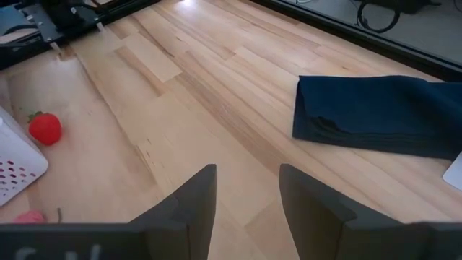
One statement says the basket at <23, 161> is right of the image centre; another says it is left. Which should be accepted, the first or the second?
Answer: the second
Should a stitched panorama frame go on the left or right edge to reveal more space on the red strawberry at <45, 125>'s side of the gripper?
Answer: left
